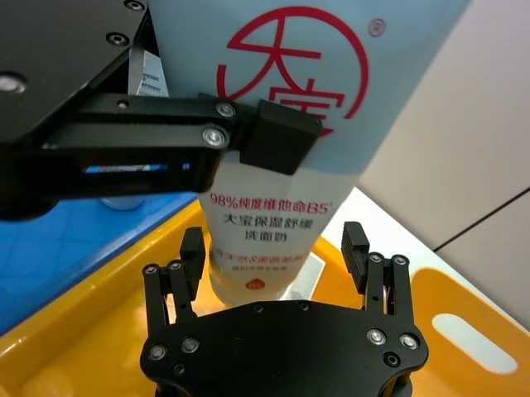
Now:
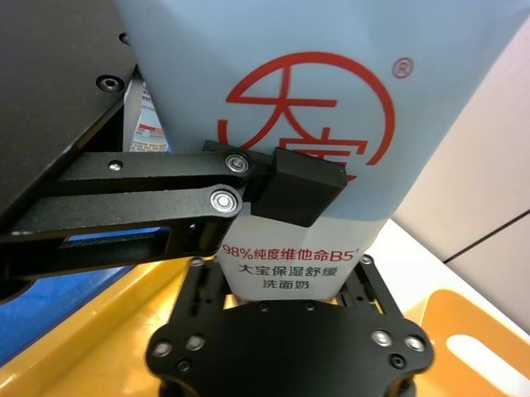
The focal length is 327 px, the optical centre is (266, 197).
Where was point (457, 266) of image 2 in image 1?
[446, 254]
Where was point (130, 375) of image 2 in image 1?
[129, 351]
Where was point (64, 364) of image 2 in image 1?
[64, 337]
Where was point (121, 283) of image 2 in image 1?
[119, 259]
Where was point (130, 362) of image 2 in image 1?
[129, 340]
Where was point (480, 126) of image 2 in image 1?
[469, 115]
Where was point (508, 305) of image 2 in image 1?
[496, 291]
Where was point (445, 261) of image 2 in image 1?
[434, 250]
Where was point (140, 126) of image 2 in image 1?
hidden
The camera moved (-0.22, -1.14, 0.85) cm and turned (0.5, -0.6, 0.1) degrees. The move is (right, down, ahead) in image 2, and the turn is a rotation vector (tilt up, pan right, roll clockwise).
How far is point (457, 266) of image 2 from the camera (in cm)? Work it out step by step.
Match in image 1: (446, 254)
Lens distortion: small
Without the rotation = (446, 254) rotated by (-0.5, 0.6, -0.1) degrees = (451, 257)
Parallax in y = 257 - 266 = -9 px, too small to triangulate
Depth ~ 43.3 cm
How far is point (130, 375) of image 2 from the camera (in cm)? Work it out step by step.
Match in image 1: (129, 351)
Lens distortion: small
Without the rotation = (129, 351) rotated by (-0.5, 0.6, -0.1) degrees = (133, 354)
Parallax in y = 354 - 375 = -21 px
Pixels from centre = 354 - 197 = 157 px
Depth = (focal length * move down - pixels from centre * move ahead) / parallax = (327 * (-1.14) - 157 * 0.85) / (-21) = (-372.78 - 133.45) / (-21) = -506.23 / (-21) = 24.1 cm
